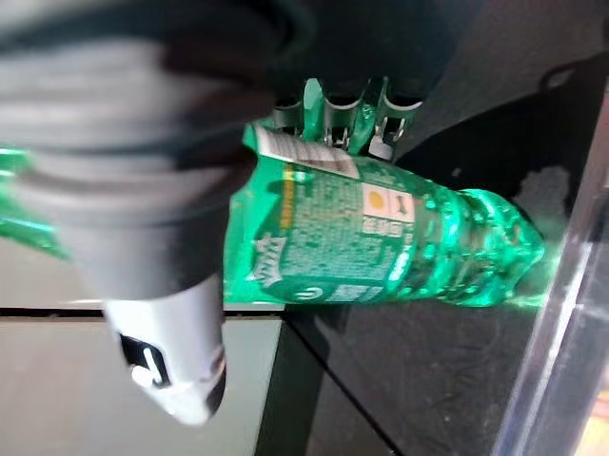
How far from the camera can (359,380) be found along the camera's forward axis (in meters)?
0.317

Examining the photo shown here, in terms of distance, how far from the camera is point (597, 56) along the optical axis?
0.163 metres

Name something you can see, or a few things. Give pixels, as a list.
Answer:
- green bottle (382,237)

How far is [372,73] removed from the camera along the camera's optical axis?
94 millimetres

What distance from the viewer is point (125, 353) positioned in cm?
7.3

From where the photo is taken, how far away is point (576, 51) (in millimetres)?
173

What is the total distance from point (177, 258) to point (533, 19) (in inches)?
10.61

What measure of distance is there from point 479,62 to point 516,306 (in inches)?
7.01

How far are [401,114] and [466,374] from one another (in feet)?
0.626

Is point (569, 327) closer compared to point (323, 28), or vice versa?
point (323, 28)

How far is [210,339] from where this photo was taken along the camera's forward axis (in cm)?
7.7

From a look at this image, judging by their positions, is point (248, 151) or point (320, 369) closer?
point (248, 151)

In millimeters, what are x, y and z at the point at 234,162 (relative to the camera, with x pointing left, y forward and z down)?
(11, 59, -16)

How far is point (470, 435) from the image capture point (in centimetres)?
21.3

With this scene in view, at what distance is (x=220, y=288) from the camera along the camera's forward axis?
76 mm

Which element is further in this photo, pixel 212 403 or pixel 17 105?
pixel 212 403

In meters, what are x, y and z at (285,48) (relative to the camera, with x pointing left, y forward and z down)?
(0.001, 0.068, -0.044)

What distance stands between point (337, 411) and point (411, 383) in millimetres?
124
